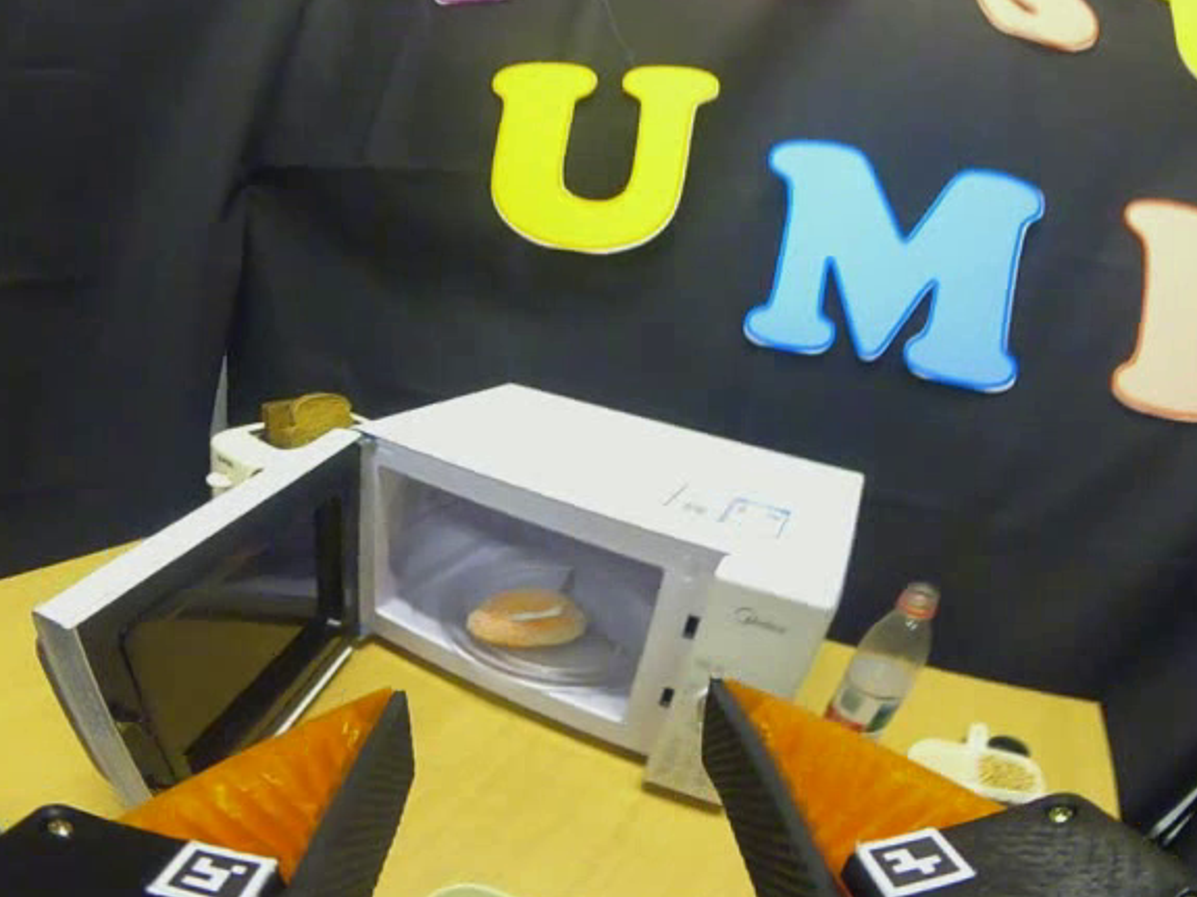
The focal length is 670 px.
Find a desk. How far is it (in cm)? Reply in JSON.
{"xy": [542, 802], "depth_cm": 44.0}
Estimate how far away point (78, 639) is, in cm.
24.0
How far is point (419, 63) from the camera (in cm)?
97.3
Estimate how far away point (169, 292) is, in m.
1.05
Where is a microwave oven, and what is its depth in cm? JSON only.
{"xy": [646, 542], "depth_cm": 44.0}
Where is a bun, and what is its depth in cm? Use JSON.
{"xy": [527, 617], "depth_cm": 56.2}
